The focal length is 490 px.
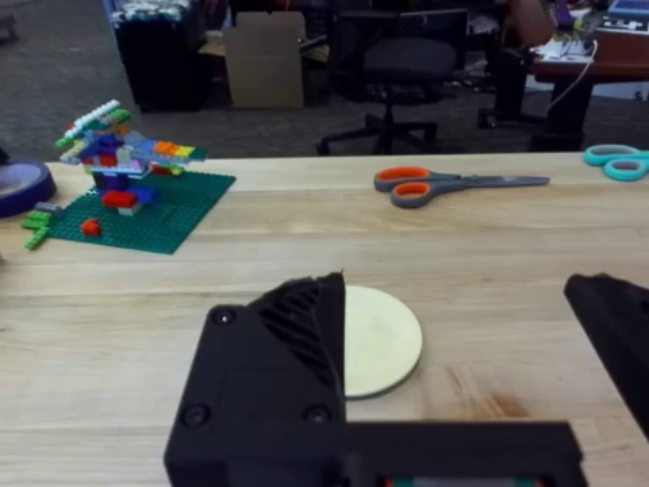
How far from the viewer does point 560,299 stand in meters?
0.42

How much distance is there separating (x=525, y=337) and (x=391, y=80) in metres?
1.91

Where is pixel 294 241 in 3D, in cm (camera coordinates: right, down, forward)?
(-3.1, -0.2, 50.9)

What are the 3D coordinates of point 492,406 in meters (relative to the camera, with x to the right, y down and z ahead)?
(0.118, 0.114, 0.338)

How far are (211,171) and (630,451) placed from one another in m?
0.53

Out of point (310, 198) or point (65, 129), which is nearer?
point (310, 198)

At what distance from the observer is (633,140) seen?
2634mm

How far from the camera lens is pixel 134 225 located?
540 mm

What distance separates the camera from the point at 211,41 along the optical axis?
3453 millimetres

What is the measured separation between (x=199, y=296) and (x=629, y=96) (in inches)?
140.06

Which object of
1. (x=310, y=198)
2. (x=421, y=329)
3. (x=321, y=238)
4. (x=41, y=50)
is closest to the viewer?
(x=421, y=329)

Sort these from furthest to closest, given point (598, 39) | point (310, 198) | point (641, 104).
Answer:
point (641, 104) → point (598, 39) → point (310, 198)

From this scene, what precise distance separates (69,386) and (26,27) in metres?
6.30

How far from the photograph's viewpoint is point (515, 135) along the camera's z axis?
2727mm

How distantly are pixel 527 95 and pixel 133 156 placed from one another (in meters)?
3.15

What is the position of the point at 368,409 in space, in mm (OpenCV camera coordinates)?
(31, 116, 342)

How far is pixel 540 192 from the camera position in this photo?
1.862 feet

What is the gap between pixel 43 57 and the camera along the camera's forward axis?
4.46 meters

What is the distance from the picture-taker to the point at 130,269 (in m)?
0.48

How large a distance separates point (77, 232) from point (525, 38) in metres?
1.36

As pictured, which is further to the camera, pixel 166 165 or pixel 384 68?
pixel 384 68

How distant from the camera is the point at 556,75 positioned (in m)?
1.34

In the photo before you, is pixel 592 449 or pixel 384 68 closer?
pixel 592 449
